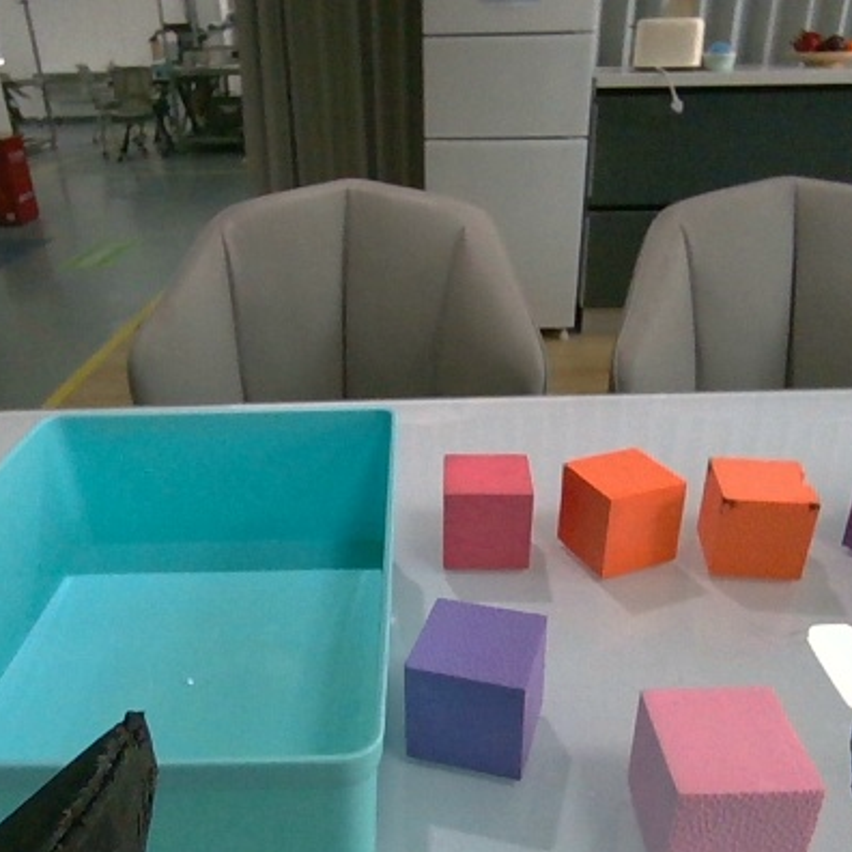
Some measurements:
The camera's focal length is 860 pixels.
Should the end effector go left or right so it's aligned with the block at <726, 782>?
Answer:
right
Does the TCP fall short of the block at <726, 782> after 10 cm along its heading?
Answer:
yes
